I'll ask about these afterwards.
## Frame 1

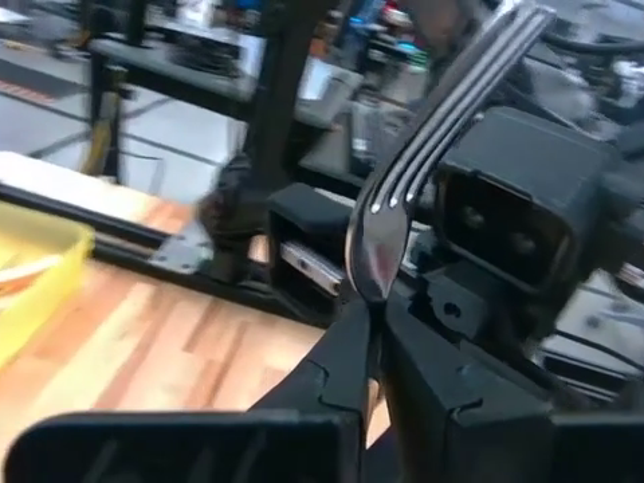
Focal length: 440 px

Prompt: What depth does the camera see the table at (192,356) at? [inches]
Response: 17.8 inches

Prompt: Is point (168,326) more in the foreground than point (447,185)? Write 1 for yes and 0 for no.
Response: 0

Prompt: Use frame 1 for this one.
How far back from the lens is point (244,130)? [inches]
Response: 17.5 inches

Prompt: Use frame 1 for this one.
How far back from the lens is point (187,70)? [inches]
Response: 32.7 inches

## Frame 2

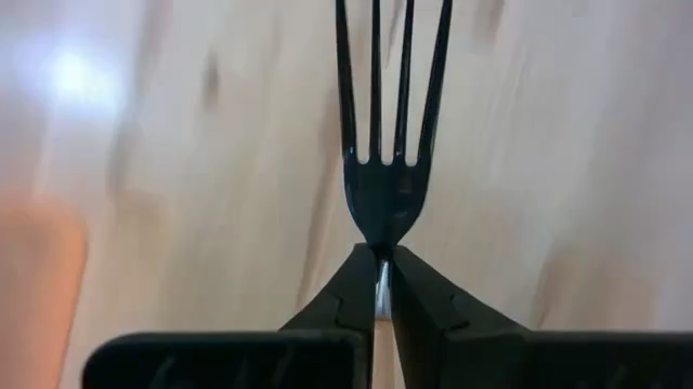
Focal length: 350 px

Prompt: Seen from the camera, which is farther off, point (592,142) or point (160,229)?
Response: point (160,229)

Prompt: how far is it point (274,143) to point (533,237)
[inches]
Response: 4.8 inches

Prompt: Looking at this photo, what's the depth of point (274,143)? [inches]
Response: 6.5 inches

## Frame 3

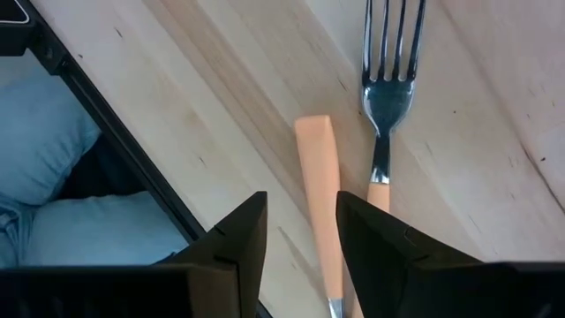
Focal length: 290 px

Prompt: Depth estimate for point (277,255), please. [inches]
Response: 7.4 inches

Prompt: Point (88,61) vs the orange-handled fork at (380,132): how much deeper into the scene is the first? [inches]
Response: 1.8 inches

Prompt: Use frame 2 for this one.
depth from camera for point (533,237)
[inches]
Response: 5.7 inches

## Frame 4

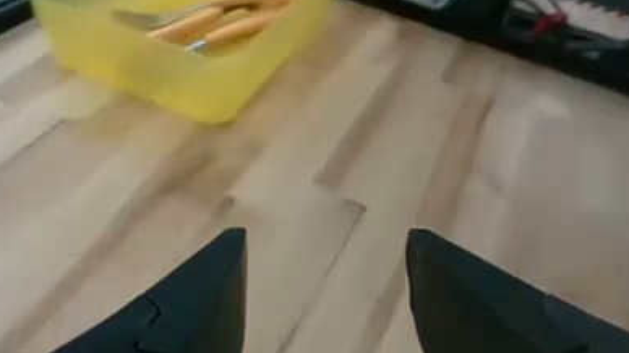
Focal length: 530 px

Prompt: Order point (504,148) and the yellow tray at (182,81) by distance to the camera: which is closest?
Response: the yellow tray at (182,81)

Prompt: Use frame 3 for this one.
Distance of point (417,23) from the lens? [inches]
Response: 4.9 inches

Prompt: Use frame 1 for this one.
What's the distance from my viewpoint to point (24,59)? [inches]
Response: 137.1 inches

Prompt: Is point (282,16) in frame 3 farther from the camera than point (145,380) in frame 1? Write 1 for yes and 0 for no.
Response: 0

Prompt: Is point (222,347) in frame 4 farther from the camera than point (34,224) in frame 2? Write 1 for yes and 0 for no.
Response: 0

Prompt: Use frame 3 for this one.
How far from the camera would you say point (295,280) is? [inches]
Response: 7.4 inches

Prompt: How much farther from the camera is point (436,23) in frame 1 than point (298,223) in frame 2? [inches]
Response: 2.7 inches

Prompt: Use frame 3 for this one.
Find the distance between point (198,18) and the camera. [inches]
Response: 6.1 inches

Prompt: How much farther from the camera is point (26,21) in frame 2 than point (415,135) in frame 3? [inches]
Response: 2.0 inches

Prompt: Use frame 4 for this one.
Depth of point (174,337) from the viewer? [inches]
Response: 2.4 inches

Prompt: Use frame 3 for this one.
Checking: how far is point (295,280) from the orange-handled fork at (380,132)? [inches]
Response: 4.4 inches

